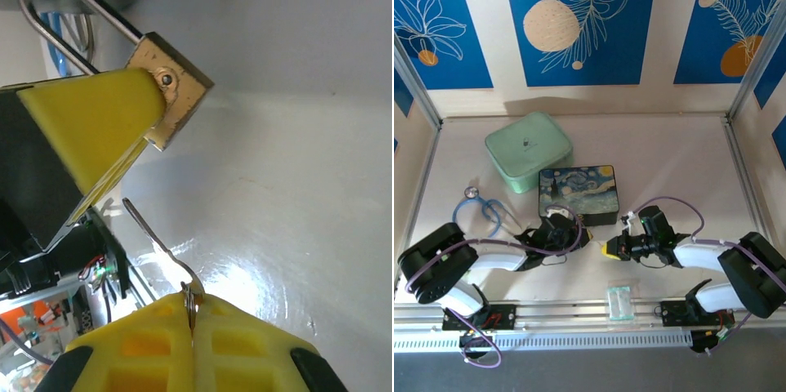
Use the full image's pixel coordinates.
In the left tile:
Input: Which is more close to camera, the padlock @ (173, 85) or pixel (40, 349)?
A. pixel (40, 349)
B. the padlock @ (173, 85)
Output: B
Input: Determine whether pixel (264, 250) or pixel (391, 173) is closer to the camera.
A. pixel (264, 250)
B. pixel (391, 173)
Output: B
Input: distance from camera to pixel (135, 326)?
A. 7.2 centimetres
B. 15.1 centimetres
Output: A
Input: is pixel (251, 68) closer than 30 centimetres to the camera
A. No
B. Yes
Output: B
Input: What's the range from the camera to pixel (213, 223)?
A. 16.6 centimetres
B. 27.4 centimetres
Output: A
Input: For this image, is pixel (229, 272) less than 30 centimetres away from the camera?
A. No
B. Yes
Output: B
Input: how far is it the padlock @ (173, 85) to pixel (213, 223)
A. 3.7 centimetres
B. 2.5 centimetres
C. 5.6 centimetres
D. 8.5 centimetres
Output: D
